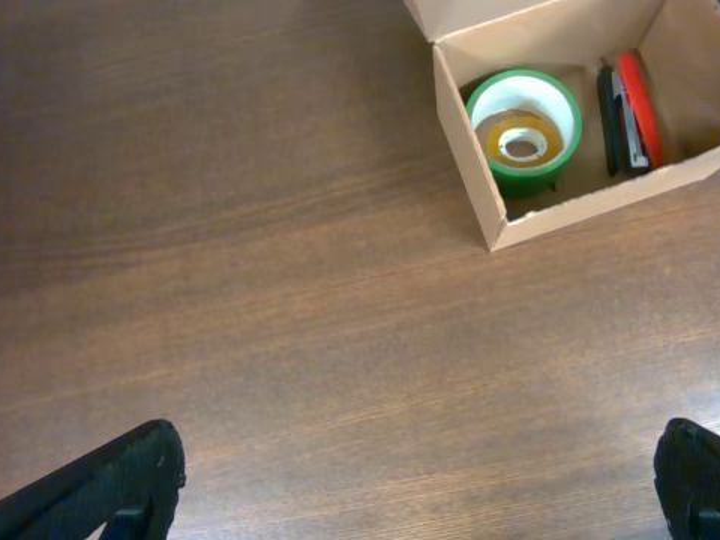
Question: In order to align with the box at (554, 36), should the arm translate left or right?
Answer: Right

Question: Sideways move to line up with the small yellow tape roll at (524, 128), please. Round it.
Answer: Right 8 centimeters

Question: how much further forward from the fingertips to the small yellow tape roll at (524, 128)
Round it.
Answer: 35 centimeters

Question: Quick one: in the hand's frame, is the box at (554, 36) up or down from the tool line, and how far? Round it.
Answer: Up 7 centimeters

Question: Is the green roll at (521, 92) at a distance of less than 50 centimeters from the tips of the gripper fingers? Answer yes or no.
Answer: Yes

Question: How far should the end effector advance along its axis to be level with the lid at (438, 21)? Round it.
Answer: 32 centimeters

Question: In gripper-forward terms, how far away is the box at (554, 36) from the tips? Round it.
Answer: 35 centimeters

